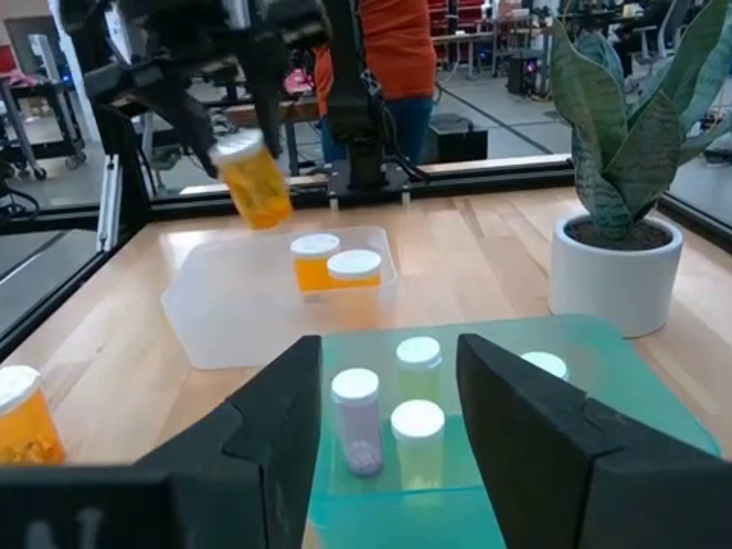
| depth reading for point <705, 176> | 302.7 cm |
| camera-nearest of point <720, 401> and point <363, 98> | point <720, 401> |
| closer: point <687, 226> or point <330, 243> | point <330, 243> |
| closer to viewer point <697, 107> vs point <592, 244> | point <697, 107> |
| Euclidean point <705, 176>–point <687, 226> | 301.1 cm |
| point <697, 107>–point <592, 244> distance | 11.7 cm |
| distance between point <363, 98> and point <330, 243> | 29.6 cm |
